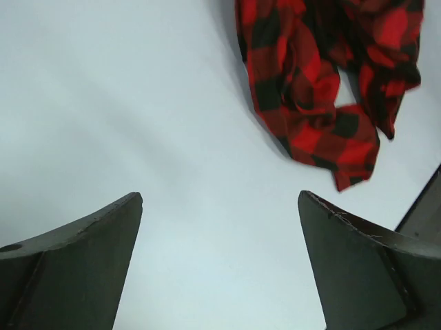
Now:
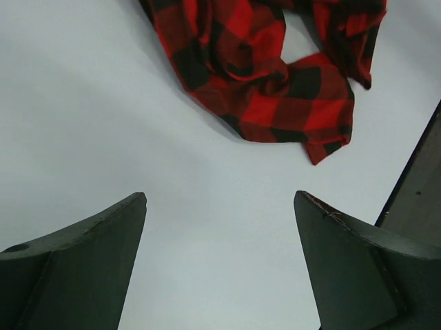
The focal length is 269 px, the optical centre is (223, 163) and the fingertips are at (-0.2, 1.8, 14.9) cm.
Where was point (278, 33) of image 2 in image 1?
[335, 83]
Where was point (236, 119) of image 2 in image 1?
[288, 143]
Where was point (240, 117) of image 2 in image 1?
[290, 142]
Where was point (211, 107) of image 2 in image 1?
[273, 129]
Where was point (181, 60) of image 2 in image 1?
[260, 89]
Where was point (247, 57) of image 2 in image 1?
[308, 96]
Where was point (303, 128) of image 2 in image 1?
[337, 160]
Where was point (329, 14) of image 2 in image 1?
[373, 77]
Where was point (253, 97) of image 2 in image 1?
[303, 128]
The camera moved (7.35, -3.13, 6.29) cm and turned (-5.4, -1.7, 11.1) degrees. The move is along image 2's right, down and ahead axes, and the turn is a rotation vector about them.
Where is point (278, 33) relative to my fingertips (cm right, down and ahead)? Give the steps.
In image 1: (335, 83)
Lens distortion: small
Without the rotation = (335, 83) rotated by (5.4, 1.7, -11.1) degrees = (328, 31)
Parallax in x = 328 - 278 = 50 px
Pixels from centre = 328 - 223 = 105 px
Depth = (focal length * move right - pixels from centre * move ahead) / parallax = (269 * 7.35 - 105 * 6.29) / 50 = (1977.15 - 660.45) / 50 = 1316.7 / 50 = 26.3 cm
Right of the camera ~ 5.5 cm
Down from the camera ~ -12.9 cm
Offset = (right, down, depth) - fingertips = (5.5, -12.9, 26.3) - (-0.2, 1.8, 14.9) = (5.7, -14.7, 11.4) cm
If I closed now, would that point be between the fingertips? no
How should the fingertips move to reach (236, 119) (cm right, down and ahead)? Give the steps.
In image 1: (288, 143)
Lens distortion: small
Without the rotation = (288, 143) rotated by (5.4, 1.7, -11.1) degrees = (290, 104)
Parallax in x = 290 - 236 = 54 px
Pixels from centre = 290 - 223 = 67 px
Depth = (focal length * move right - pixels from centre * move ahead) / parallax = (269 * 7.35 - 67 * 6.29) / 54 = (1977.15 - 421.43) / 54 = 1555.72 / 54 = 28.8 cm
Right of the camera = (x - centre x) * depth / focal length = (236 - 223) * 28.8 / 269 = 1.4 cm
Down from the camera = (y - centre y) * depth / focal length = (119 - 163) * 28.8 / 269 = -4.7 cm
Offset = (right, down, depth) - fingertips = (1.4, -4.7, 28.8) - (-0.2, 1.8, 14.9) = (1.6, -6.5, 13.9) cm
If I closed now, would that point be between the fingertips? no
